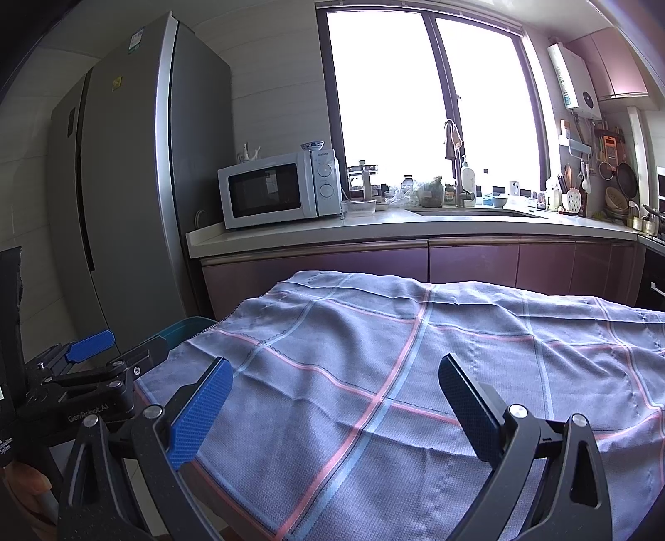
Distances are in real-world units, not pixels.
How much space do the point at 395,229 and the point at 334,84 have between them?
1.026 m

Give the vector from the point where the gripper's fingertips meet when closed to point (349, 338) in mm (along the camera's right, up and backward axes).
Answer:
(19, -28, -190)

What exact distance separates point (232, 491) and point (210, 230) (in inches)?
34.74

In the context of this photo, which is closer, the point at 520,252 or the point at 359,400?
the point at 359,400

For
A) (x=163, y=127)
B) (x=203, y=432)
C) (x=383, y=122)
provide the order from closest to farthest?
(x=203, y=432) < (x=163, y=127) < (x=383, y=122)

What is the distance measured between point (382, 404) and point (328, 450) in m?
0.068

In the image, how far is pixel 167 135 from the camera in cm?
57.7

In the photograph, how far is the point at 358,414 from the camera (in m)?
0.205

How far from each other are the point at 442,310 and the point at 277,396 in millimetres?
261

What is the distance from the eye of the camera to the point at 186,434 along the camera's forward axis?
0.223ft

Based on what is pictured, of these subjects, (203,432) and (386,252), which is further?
(386,252)

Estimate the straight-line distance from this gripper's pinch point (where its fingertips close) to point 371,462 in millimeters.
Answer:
102

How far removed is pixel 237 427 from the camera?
0.645ft

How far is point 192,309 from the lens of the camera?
0.759m

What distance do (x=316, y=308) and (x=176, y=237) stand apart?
58.7 centimetres

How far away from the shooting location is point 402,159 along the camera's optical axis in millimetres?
1218

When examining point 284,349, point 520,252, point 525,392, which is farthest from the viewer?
point 520,252

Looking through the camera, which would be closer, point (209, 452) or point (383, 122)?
point (209, 452)

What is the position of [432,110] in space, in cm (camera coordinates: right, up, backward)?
(55.5, 99.4, -109.9)

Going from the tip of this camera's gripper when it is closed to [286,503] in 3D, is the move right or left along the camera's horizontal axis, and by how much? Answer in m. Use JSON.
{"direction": "left", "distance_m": 0.033}

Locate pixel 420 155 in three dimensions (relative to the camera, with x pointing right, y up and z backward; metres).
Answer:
(0.472, 0.720, -1.204)

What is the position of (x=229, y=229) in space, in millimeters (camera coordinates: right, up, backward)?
(-430, 237, -967)

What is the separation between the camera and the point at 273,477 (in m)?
0.148

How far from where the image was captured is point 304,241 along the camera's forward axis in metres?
0.711

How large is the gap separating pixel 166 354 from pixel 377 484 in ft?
0.576

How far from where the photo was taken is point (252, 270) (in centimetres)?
74.9

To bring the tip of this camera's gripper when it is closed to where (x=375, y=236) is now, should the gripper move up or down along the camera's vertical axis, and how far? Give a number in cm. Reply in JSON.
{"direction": "up", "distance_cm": 17.9}
